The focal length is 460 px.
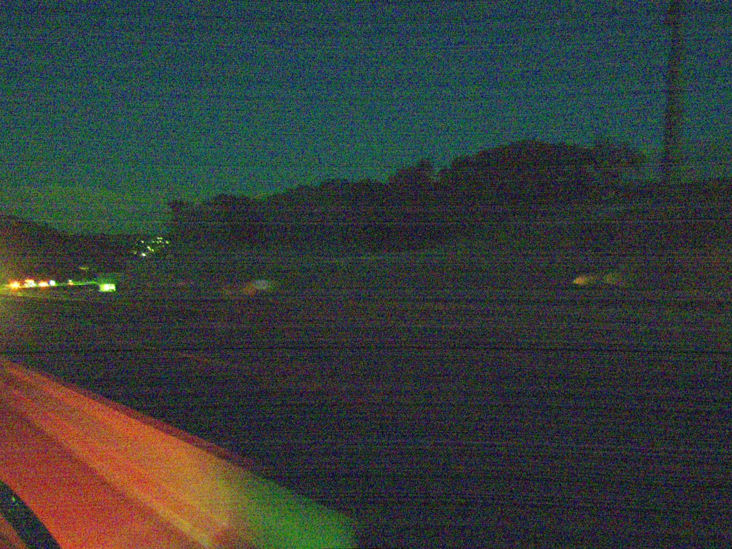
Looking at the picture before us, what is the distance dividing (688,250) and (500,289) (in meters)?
25.2

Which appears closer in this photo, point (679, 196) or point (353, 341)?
point (353, 341)

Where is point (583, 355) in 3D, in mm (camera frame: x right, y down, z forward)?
(4601, 1656, 9606)

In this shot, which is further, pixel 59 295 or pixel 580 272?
pixel 580 272

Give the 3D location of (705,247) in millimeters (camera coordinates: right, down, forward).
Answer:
(45182, -3478, 60259)

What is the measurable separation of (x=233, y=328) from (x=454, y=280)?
6487 cm

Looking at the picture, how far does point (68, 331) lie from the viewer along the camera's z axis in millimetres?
14175

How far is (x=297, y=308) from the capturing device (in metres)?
13.9

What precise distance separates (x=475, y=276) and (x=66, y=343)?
237ft

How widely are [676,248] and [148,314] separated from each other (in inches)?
2656

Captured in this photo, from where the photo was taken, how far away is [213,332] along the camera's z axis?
13888 millimetres

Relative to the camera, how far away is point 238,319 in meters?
16.9

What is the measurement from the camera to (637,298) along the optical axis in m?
55.6

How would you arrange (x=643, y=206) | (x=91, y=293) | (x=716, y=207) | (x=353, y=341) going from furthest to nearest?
(x=643, y=206) → (x=716, y=207) → (x=91, y=293) → (x=353, y=341)

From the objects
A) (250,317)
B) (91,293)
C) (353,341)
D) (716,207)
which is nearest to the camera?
(353,341)

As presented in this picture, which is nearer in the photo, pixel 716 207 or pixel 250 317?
pixel 250 317

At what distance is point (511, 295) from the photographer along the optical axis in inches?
2637

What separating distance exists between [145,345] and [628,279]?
62.4m

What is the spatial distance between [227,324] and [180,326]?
1.88 m

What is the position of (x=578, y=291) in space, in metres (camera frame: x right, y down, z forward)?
(28.90, 2.26, 61.75)

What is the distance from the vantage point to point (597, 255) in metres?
68.9

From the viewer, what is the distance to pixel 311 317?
12469 mm

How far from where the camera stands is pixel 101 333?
44.7 feet
